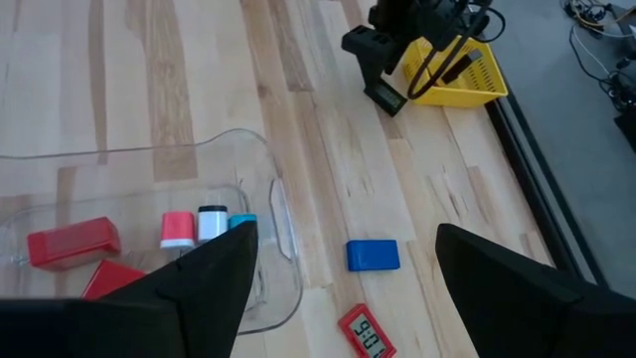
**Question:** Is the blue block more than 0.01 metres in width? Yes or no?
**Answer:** Yes

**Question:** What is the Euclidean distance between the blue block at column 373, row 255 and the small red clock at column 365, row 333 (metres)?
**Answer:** ~0.087 metres

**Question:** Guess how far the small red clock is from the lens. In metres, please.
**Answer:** ~0.351 metres

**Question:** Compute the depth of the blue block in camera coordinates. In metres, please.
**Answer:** ~0.384 metres

